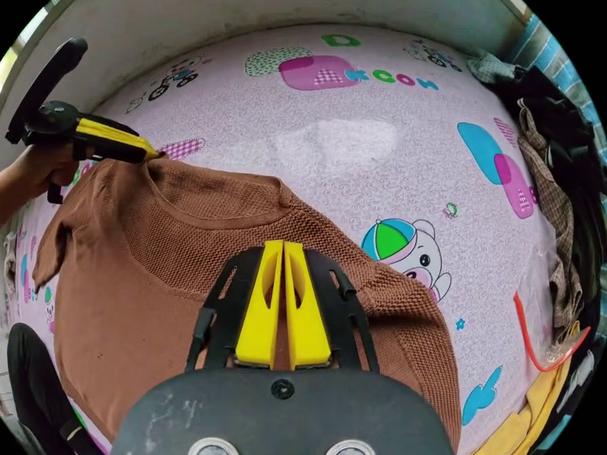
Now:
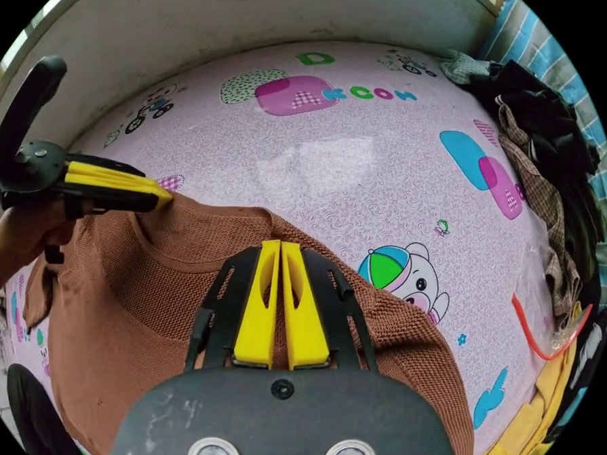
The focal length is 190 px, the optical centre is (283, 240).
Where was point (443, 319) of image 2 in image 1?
[443, 299]
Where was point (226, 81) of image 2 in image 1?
[251, 55]
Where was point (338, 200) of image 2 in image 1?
[350, 170]
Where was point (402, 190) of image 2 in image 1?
[414, 169]
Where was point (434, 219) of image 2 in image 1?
[443, 201]
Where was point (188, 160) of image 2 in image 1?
[210, 125]
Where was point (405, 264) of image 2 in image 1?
[410, 239]
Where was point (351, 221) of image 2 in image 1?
[362, 191]
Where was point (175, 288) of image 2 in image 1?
[187, 240]
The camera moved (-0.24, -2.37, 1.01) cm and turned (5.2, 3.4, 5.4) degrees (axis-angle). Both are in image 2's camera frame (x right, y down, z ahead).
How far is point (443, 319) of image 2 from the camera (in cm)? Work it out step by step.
In image 1: (443, 299)
Lens distortion: too large to triangulate
Depth ≈ 16.1 cm
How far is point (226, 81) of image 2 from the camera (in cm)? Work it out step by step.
In image 1: (251, 55)
Lens distortion: too large to triangulate
Depth ≈ 31.7 cm
